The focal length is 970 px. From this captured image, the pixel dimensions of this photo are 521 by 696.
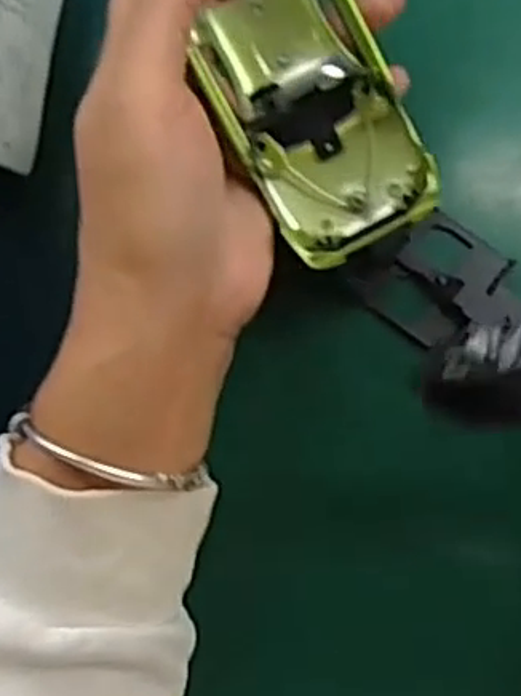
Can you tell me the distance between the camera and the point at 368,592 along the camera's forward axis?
37.6 cm

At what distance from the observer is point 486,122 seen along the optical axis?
36.6 cm

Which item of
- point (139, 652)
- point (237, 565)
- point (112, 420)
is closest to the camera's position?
point (112, 420)

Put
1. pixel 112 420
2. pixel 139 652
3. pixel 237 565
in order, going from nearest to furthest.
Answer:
pixel 112 420 < pixel 139 652 < pixel 237 565

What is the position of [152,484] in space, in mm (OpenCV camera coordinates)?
(-32, 40, 287)

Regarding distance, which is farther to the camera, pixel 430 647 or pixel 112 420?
pixel 430 647

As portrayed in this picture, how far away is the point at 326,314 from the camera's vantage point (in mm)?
359

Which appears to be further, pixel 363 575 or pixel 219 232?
pixel 363 575

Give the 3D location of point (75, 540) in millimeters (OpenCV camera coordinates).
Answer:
(-54, 56, 283)

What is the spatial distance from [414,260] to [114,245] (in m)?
0.122

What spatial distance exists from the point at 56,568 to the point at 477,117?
0.224m

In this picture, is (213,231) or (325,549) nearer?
(213,231)

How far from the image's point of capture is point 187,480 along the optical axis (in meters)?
0.296

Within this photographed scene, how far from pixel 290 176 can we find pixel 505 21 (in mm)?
120

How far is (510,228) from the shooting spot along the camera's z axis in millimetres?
351

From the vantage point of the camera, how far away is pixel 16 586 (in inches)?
11.30

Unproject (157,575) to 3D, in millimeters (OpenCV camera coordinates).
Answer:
(-33, 72, 308)

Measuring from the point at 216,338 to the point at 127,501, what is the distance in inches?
2.18

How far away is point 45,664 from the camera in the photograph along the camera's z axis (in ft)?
0.929

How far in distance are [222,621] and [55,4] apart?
0.773 ft

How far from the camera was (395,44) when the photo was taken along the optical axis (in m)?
0.369

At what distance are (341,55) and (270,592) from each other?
7.76 inches

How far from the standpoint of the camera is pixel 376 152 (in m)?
0.315
